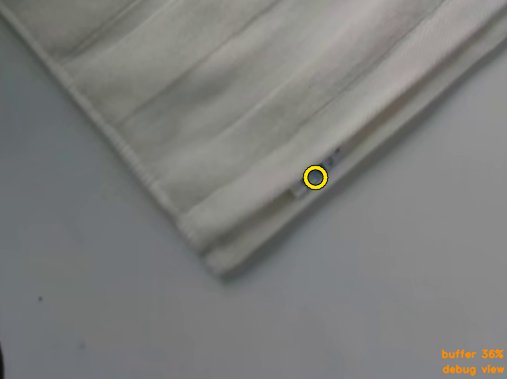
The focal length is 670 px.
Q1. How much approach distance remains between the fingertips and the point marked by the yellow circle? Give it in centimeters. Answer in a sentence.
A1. The approach depth from the fingertips to the point marked by the yellow circle is about 15.5 centimeters.

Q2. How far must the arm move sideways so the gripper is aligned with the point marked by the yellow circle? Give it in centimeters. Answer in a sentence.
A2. Seen from the wrist camera, the point marked by the yellow circle is offset from the fingertips by 3.0 centimeters to the right.

